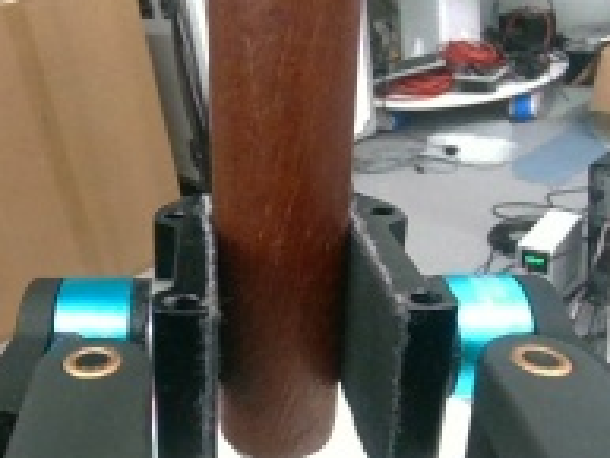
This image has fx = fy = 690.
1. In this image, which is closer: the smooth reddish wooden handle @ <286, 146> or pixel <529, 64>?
The smooth reddish wooden handle @ <286, 146> is nearer the lens.
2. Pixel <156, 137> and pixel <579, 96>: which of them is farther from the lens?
The farther one is pixel <579, 96>.
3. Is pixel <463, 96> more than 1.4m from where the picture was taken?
Yes.
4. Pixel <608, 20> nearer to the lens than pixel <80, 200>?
No.
